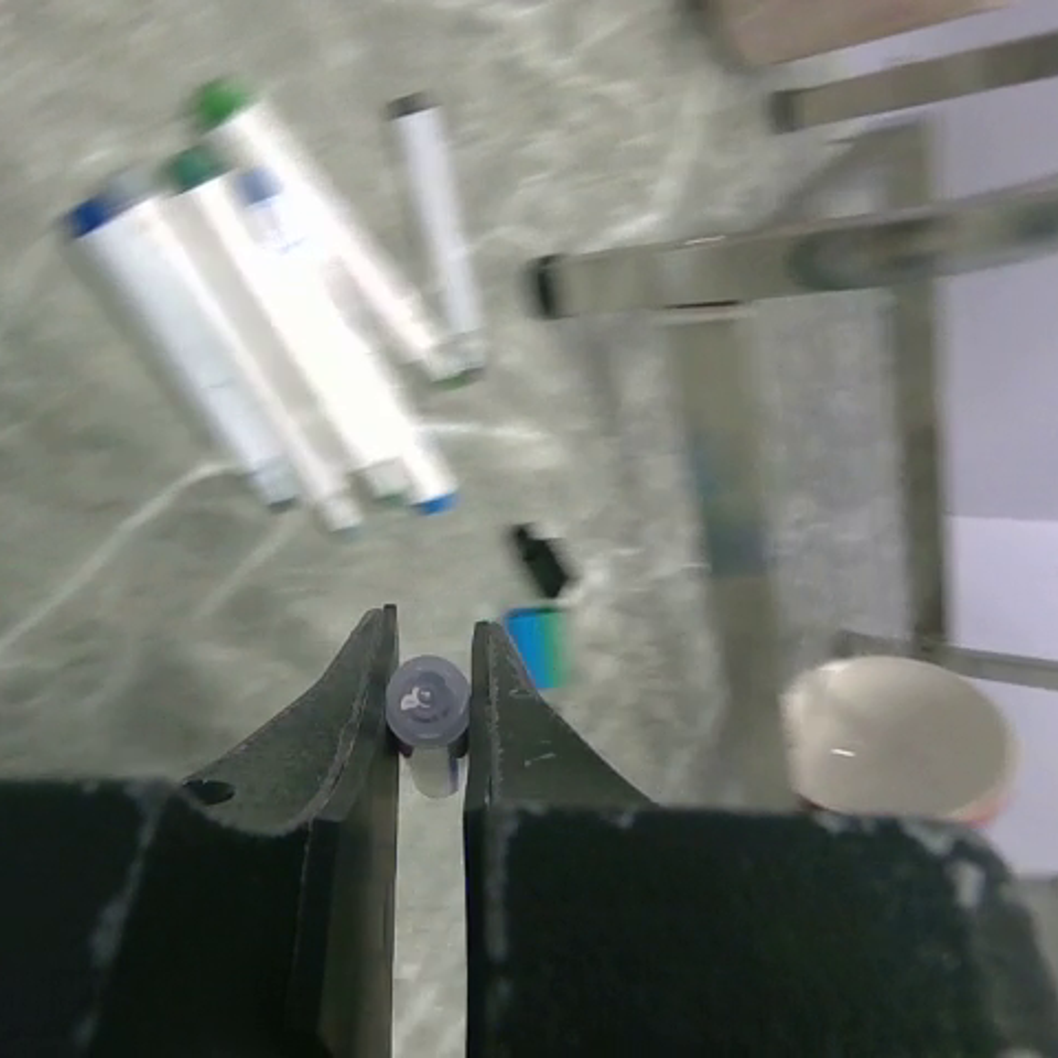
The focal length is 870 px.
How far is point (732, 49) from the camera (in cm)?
41.6
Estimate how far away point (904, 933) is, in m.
0.030
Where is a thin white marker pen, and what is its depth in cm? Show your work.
Pixel: (417, 120)
Edges: (410, 96), (482, 364)
Span in pixels = sqrt((482 - 410)**2 + (364 - 96)**2) = 278 px
Physical span ~ 8.6 cm
Depth = focal length * physical span / span in pixels = 870 * 8.6 / 278 = 26.9 cm
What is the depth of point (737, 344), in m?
0.283
